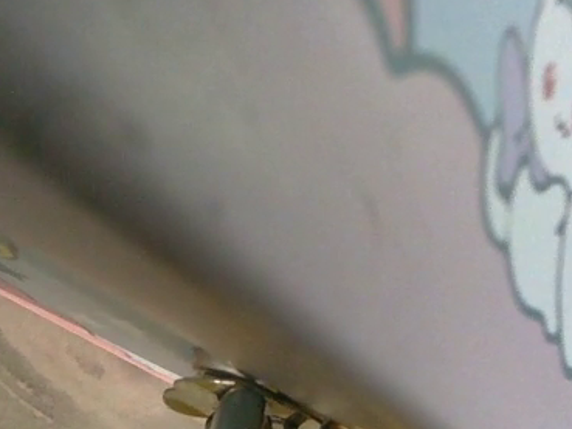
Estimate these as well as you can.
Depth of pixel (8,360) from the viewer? Looks like 0.088 metres.
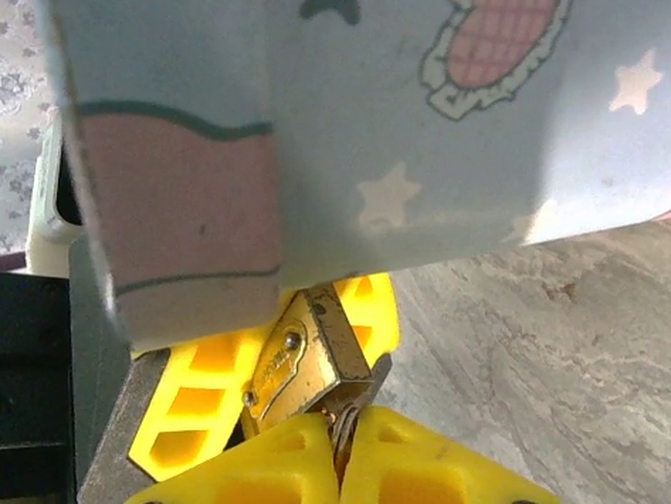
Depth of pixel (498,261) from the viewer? Looks like 0.147 metres.
